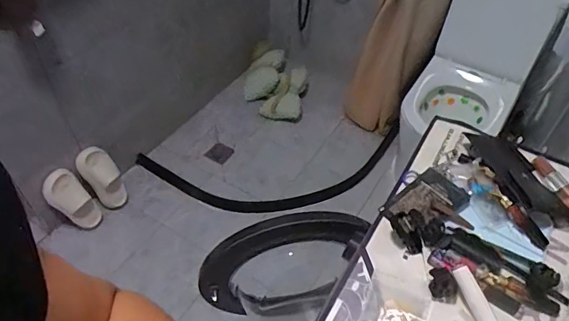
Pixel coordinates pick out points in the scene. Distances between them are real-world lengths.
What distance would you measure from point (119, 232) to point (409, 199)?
3.928 ft

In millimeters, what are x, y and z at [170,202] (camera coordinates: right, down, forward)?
(-422, 154, 1611)

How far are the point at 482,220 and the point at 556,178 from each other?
6.37 inches

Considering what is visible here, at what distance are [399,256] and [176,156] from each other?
4.258 feet

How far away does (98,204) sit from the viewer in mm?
1524

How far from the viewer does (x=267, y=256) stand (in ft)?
2.943

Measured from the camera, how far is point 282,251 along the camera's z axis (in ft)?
2.896

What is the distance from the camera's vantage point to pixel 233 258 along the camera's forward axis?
2.995 ft

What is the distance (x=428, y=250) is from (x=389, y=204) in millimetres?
92

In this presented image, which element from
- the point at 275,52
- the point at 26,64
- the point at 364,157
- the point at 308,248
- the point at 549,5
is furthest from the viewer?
the point at 275,52

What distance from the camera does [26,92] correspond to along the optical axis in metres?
1.250

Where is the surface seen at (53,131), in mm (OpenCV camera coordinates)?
(-729, -93, 1375)

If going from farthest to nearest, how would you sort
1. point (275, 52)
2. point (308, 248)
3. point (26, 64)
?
1. point (275, 52)
2. point (26, 64)
3. point (308, 248)

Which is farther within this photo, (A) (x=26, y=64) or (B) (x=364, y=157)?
(B) (x=364, y=157)

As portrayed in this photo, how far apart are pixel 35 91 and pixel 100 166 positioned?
325mm

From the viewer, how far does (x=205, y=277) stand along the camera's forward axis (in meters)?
0.952

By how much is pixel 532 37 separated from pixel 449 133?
3.208 feet

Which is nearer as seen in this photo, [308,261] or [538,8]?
[308,261]

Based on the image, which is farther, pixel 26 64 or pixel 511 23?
pixel 511 23

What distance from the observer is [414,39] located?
5.734ft

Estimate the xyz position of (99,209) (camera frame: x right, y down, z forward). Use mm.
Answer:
(-644, 171, 1514)

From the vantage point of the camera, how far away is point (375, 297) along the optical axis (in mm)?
568

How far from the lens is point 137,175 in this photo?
1652mm
